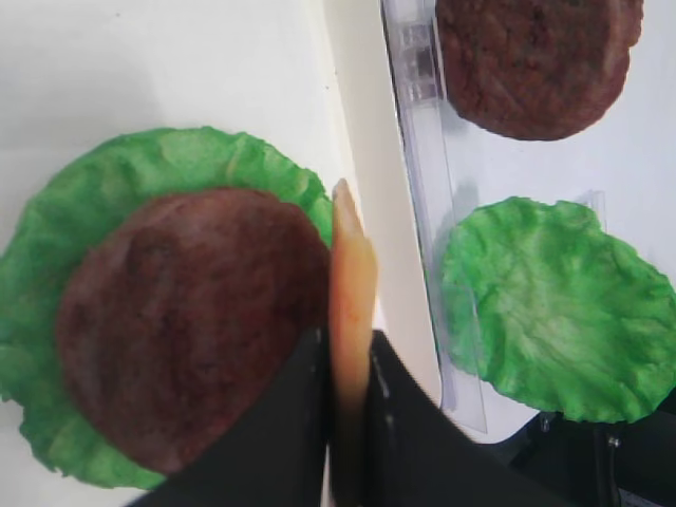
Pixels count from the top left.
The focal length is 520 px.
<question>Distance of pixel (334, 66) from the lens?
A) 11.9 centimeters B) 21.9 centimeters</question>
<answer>B</answer>
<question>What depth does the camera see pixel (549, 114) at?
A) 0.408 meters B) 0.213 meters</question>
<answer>B</answer>
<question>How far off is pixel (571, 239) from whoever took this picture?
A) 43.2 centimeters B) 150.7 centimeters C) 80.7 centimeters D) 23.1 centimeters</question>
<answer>D</answer>
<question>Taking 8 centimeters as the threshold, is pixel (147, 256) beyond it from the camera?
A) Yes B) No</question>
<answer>A</answer>
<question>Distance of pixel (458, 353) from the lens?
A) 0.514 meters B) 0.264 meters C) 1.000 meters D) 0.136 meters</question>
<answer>B</answer>
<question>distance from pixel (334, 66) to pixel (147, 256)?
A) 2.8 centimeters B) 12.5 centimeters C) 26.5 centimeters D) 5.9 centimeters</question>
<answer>B</answer>
